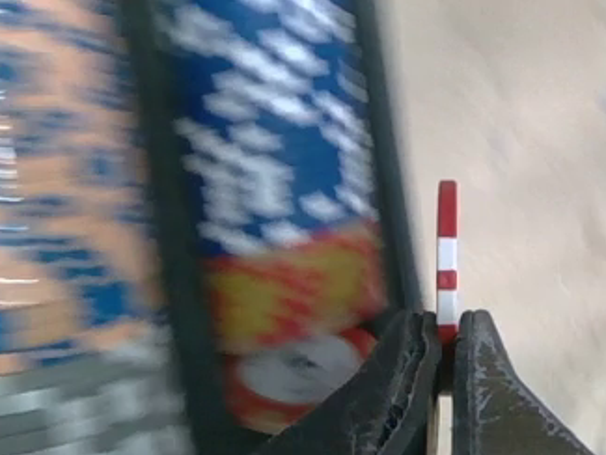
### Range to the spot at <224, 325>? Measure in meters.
0.175 m.

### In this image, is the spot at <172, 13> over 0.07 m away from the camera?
yes

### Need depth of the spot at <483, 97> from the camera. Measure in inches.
The spot at <483, 97> sits about 10.9 in away.

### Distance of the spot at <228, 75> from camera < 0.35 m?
yes

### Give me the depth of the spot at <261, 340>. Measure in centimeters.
Roughly 17.6 cm.

